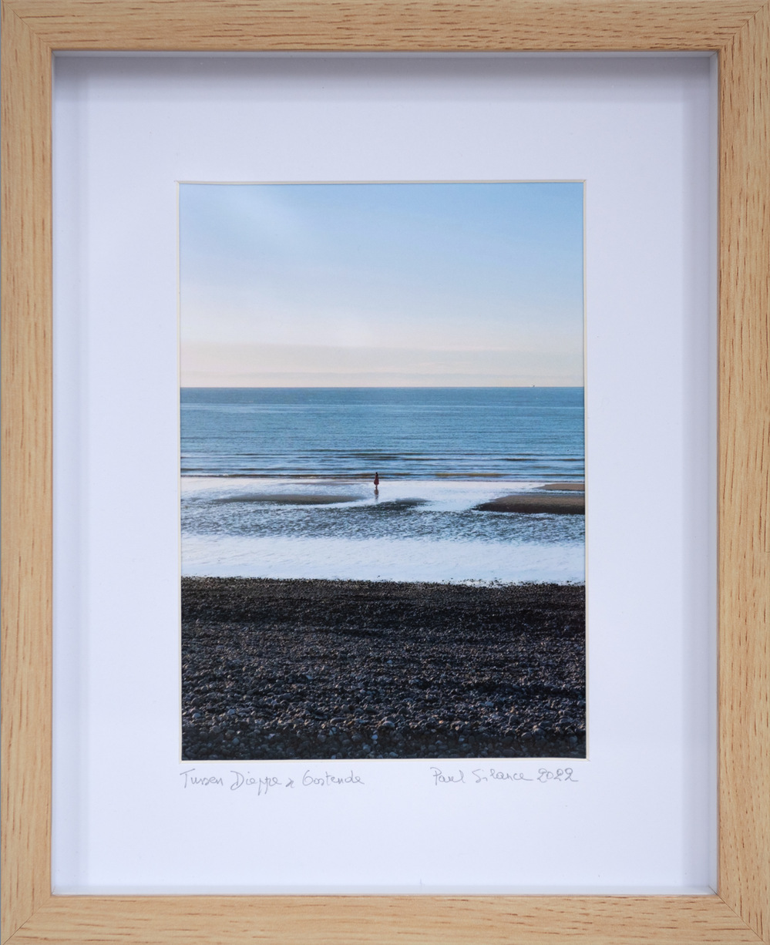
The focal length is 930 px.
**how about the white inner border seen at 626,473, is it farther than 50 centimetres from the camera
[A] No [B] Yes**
A

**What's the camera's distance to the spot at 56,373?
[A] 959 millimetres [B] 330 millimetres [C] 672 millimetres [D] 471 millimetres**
B

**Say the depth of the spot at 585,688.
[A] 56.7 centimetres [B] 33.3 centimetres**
B

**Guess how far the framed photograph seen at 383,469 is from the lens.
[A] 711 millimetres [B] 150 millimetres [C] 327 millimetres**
C

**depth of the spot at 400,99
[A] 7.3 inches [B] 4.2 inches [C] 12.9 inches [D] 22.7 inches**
C

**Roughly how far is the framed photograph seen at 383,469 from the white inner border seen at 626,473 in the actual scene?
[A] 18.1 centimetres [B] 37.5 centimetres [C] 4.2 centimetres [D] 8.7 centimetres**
D

